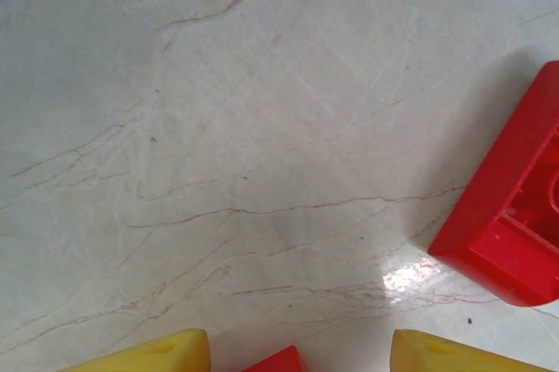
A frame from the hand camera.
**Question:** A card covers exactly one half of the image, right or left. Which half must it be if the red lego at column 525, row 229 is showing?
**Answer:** Left.

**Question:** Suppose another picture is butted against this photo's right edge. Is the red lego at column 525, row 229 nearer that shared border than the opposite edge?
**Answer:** Yes.

